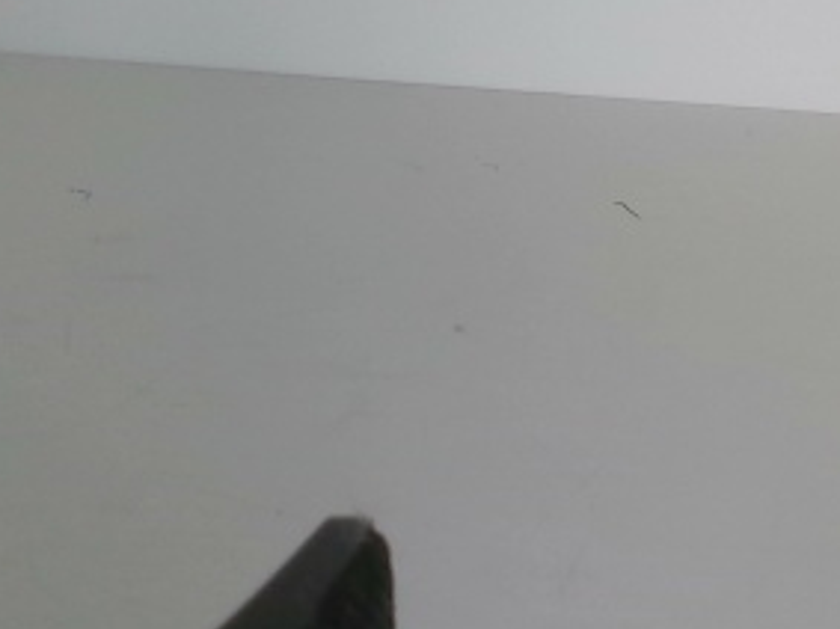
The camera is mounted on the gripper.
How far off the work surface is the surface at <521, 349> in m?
0.00 m

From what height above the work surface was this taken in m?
0.24 m

